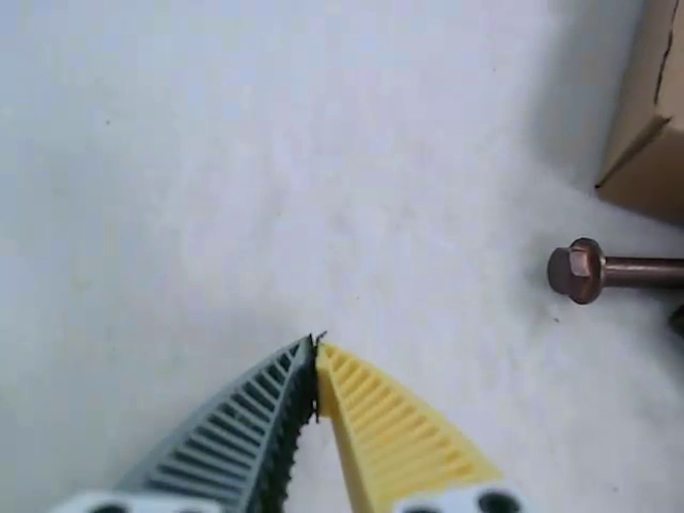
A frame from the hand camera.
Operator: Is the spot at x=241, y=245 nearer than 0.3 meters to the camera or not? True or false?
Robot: true
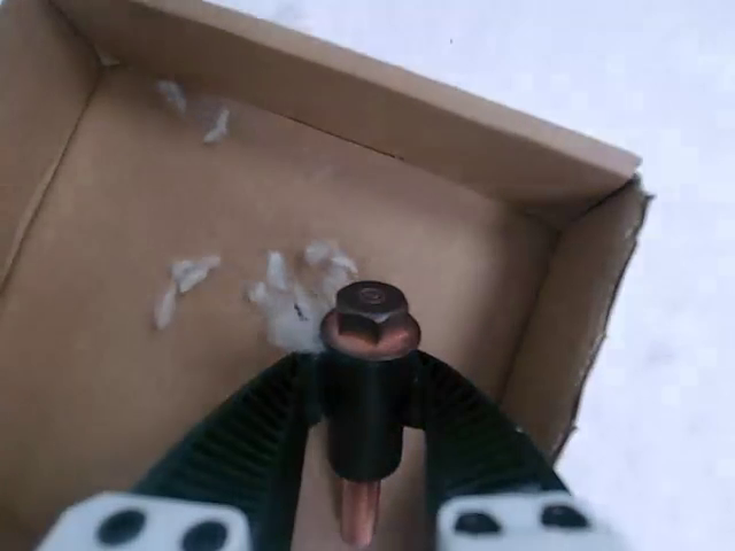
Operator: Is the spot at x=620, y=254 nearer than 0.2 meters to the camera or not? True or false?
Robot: true
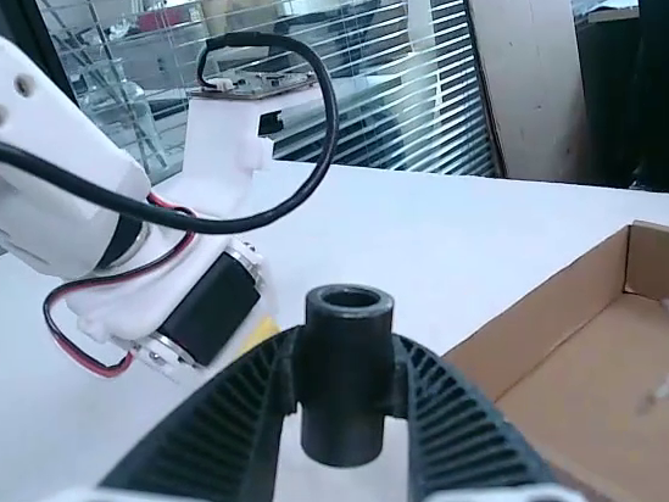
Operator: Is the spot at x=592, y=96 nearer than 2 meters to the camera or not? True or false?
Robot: true
